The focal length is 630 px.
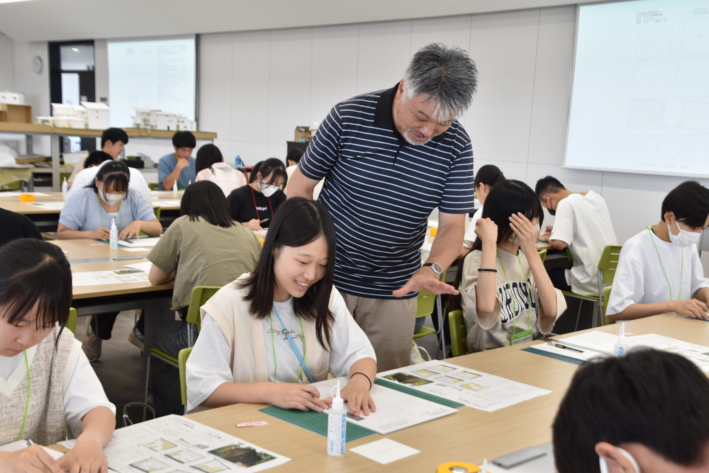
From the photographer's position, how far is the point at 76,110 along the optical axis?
23.8ft

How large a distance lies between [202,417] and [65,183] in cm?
434

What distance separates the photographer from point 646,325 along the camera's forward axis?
2.64 meters

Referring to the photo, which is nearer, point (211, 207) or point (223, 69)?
point (211, 207)

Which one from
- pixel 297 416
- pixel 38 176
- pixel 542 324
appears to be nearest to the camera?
pixel 297 416

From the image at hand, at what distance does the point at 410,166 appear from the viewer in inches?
79.5

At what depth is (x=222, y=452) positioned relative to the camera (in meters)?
1.28

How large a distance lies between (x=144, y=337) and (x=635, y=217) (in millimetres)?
4543

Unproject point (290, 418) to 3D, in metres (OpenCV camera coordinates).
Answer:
(-0.15, 0.43, 1.48)

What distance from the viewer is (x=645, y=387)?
0.75 m

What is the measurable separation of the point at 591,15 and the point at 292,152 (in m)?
3.12

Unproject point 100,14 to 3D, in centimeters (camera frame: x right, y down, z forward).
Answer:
(-397, -347, 987)

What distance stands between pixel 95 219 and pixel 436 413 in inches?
124

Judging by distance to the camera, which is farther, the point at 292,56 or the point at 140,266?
the point at 292,56

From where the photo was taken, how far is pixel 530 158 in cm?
649

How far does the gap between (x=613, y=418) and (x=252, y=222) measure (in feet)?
13.1

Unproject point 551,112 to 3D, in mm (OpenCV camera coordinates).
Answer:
(1970, -1244, 6304)

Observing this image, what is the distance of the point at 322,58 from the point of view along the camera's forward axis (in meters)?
8.37

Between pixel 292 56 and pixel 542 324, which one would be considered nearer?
pixel 542 324

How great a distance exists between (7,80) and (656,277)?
12.9m

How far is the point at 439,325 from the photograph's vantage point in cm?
384

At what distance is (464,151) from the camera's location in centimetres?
210

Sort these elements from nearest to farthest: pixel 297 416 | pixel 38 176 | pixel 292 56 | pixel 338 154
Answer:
pixel 297 416 < pixel 338 154 < pixel 38 176 < pixel 292 56
